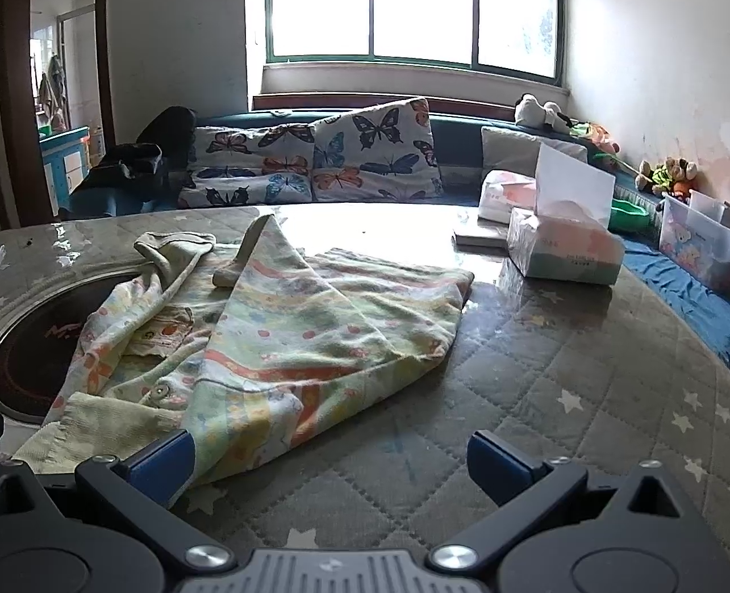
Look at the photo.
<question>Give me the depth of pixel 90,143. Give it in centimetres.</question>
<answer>316.7 cm or so.</answer>
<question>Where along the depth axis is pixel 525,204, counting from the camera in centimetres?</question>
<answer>Roughly 57.3 cm.</answer>
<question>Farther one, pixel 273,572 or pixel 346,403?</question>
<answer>The more distant is pixel 346,403.</answer>
